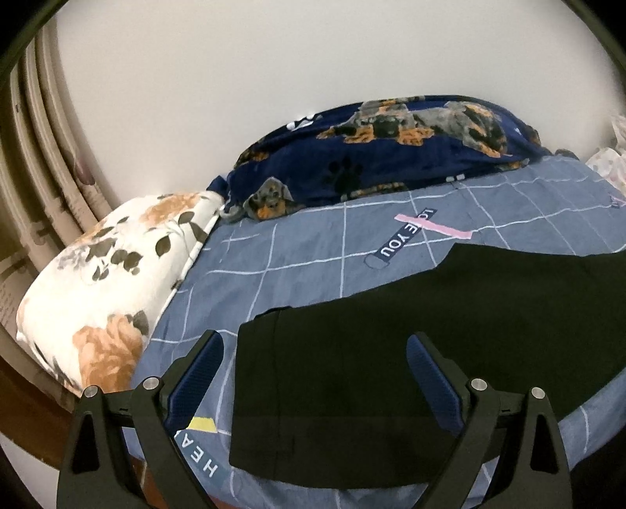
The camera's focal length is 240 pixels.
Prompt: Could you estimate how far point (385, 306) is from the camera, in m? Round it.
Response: 0.22 meters

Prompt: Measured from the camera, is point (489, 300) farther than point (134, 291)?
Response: no

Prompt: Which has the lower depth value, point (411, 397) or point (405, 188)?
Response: point (411, 397)

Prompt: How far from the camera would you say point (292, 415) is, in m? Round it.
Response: 0.17 meters

